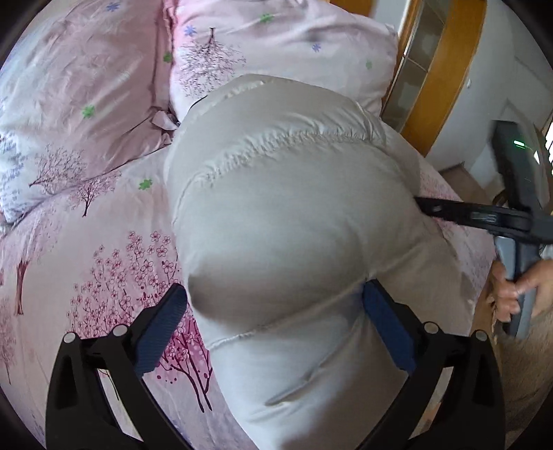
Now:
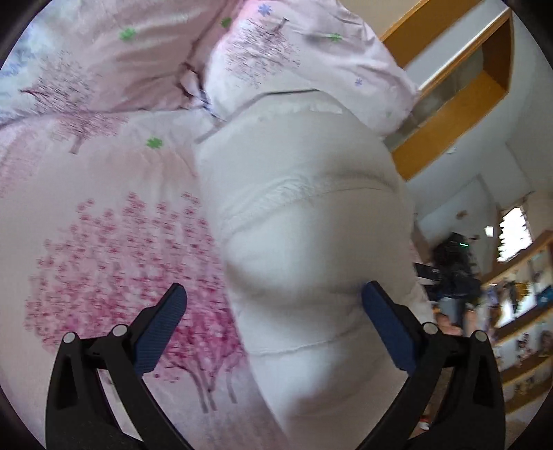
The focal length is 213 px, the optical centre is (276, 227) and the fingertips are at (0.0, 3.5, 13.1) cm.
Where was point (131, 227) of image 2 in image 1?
[133, 259]
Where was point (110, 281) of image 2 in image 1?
[120, 305]
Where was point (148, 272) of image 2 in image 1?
[147, 292]
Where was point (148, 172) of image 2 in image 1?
[142, 210]
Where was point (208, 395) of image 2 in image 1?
[205, 395]
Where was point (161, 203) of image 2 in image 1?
[154, 232]
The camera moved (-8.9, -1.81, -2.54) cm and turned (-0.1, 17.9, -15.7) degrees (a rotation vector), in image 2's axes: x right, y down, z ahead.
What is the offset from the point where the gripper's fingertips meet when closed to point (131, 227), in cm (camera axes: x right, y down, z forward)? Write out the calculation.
In image 1: (133, 259)
Lens distortion: too large to triangulate
Depth by eye ≈ 17.3 cm
Right of the camera ≈ -14.1 cm
Down from the camera ≈ 0.0 cm
From the fingertips = (right, down, depth) − fingertips = (-14.1, 0.0, 17.3) − (0.0, 3.5, 13.1) = (-14.1, -3.5, 4.2) cm
Between the fingers? no
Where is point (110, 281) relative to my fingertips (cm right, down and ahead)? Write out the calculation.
In image 1: (120, 305)
Lens distortion: too large to triangulate
Depth by eye ≈ 13.5 cm
Right of the camera ≈ -14.1 cm
Down from the camera ≈ 4.6 cm
From the fingertips = (right, down, depth) − fingertips = (-14.1, 4.6, 13.5) − (0.0, 3.5, 13.1) = (-14.1, 1.1, 0.4) cm
Between the fingers? no
